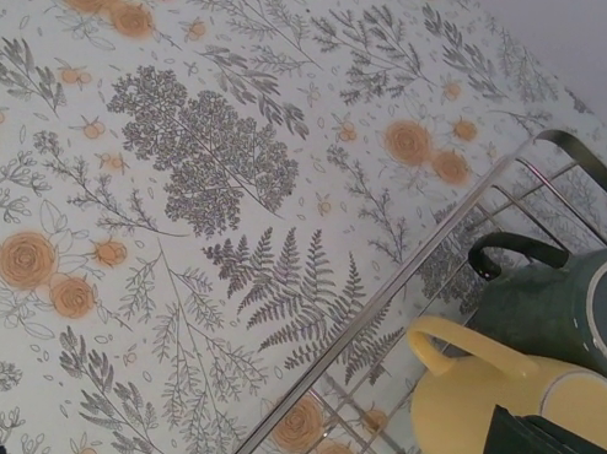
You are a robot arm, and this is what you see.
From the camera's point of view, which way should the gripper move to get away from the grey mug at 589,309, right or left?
left
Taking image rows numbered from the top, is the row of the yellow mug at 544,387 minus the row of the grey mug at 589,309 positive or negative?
positive
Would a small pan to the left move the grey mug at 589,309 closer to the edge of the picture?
yes
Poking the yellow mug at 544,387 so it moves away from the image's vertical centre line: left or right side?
left
